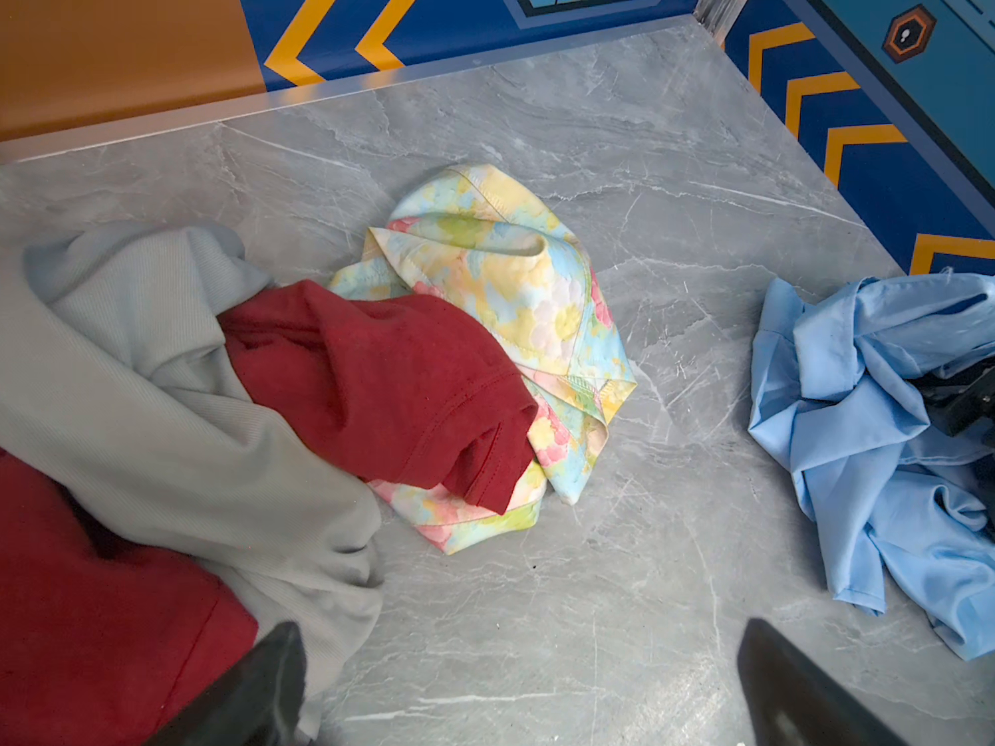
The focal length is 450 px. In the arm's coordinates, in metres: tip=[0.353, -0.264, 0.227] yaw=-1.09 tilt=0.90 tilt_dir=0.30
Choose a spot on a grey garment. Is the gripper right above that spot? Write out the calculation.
Grey garment: at (76, 347)
Going straight down, the gripper lands at: (445, 616)
Offset right in the image ≈ -0.151 m
Offset up in the image ≈ 0.089 m
Image right, in the arm's axes = (cos(yaw), sin(yaw)) = (cos(-1.09), sin(-1.09)) = (0.462, -0.887)
Image up, in the arm's axes = (-sin(yaw), cos(yaw)) = (0.887, 0.462)
Move = offset right × image right + offset up × image up = -0.151 × (0.462, -0.887) + 0.089 × (0.887, 0.462) = (0.009, 0.175) m
New position = tip + move = (0.353, -0.264) + (0.009, 0.175) = (0.362, -0.089) m
Distance to move = √(0.009² + 0.175²) = 0.175 m
Lined up (within 0.02 m)? 0.175 ≥ 0.02, so no
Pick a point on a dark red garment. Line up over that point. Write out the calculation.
Dark red garment: at (391, 380)
Going straight down, the gripper lands at: (445, 616)
Offset right in the image ≈ -0.040 m
Offset up in the image ≈ 0.098 m
Image right, in the arm's axes = (cos(yaw), sin(yaw)) = (cos(-1.09), sin(-1.09)) = (0.462, -0.887)
Image up, in the arm's axes = (-sin(yaw), cos(yaw)) = (0.887, 0.462)
Move = offset right × image right + offset up × image up = -0.040 × (0.462, -0.887) + 0.098 × (0.887, 0.462) = (0.068, 0.081) m
New position = tip + move = (0.353, -0.264) + (0.068, 0.081) = (0.421, -0.183) m
Distance to move = √(0.068² + 0.081²) = 0.106 m
Already lined up (within 0.02 m)? 0.106 ≥ 0.02, so no
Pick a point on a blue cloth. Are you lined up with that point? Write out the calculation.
Blue cloth: at (839, 422)
Going straight down, the gripper lands at: (445, 616)
Offset right in the image ≈ 0.279 m
Offset up in the image ≈ 0.122 m
Image right, in the arm's axes = (cos(yaw), sin(yaw)) = (cos(-1.09), sin(-1.09)) = (0.462, -0.887)
Image up, in the arm's axes = (-sin(yaw), cos(yaw)) = (0.887, 0.462)
Move = offset right × image right + offset up × image up = 0.279 × (0.462, -0.887) + 0.122 × (0.887, 0.462) = (0.237, -0.191) m
New position = tip + move = (0.353, -0.264) + (0.237, -0.191) = (0.590, -0.455) m
Distance to move = √(0.237² + (-0.191)²) = 0.304 m
Lined up (within 0.02 m)? 0.304 ≥ 0.02, so no
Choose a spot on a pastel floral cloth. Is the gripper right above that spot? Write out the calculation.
Pastel floral cloth: at (475, 245)
Going straight down, the gripper lands at: (445, 616)
Offset right in the image ≈ -0.001 m
Offset up in the image ≈ 0.201 m
Image right, in the arm's axes = (cos(yaw), sin(yaw)) = (cos(-1.09), sin(-1.09)) = (0.462, -0.887)
Image up, in the arm's axes = (-sin(yaw), cos(yaw)) = (0.887, 0.462)
Move = offset right × image right + offset up × image up = -0.001 × (0.462, -0.887) + 0.201 × (0.887, 0.462) = (0.178, 0.094) m
New position = tip + move = (0.353, -0.264) + (0.178, 0.094) = (0.531, -0.170) m
Distance to move = √(0.178² + 0.094²) = 0.201 m
Lined up (within 0.02 m)? 0.201 ≥ 0.02, so no
